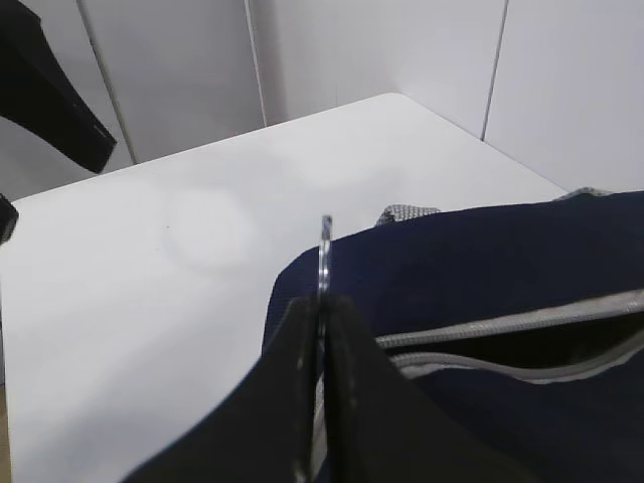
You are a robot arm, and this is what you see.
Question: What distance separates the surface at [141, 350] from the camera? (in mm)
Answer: 432 millimetres

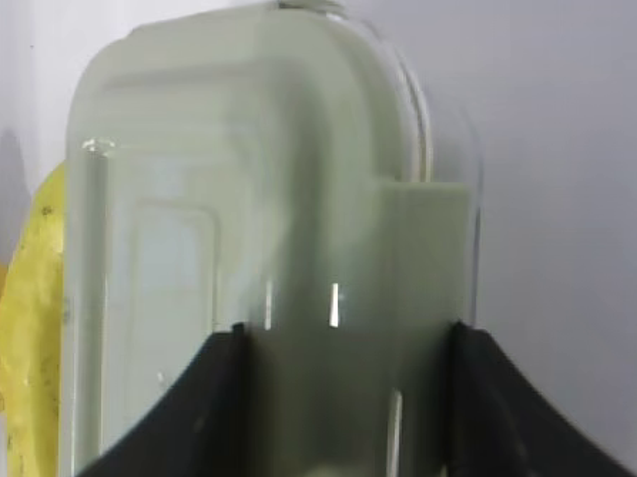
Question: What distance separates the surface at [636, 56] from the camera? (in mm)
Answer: 134 millimetres

